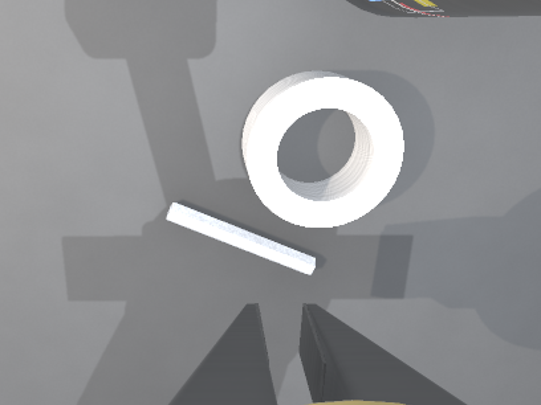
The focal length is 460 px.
[INFO] the spot at pixel (x=410, y=68) depth estimate: 0.165 m
[INFO] the spot at pixel (x=56, y=221) camera distance: 0.167 m
[INFO] the spot at pixel (x=203, y=246) camera distance: 0.180 m
[INFO] the spot at pixel (x=77, y=343) depth (from camera): 0.188 m
[INFO] further back: the spot at pixel (x=492, y=311) or the spot at pixel (x=97, y=16): the spot at pixel (x=492, y=311)
